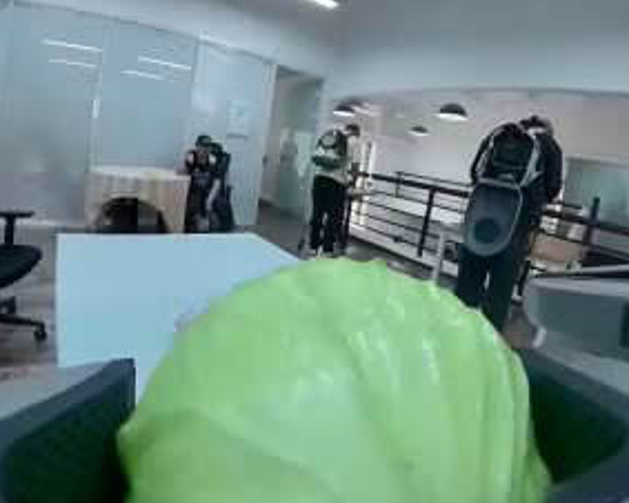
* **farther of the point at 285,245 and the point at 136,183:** the point at 285,245
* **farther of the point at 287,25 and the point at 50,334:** the point at 287,25
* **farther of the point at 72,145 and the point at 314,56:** the point at 314,56
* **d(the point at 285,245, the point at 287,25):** 301 centimeters
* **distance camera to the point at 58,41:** 246 centimeters
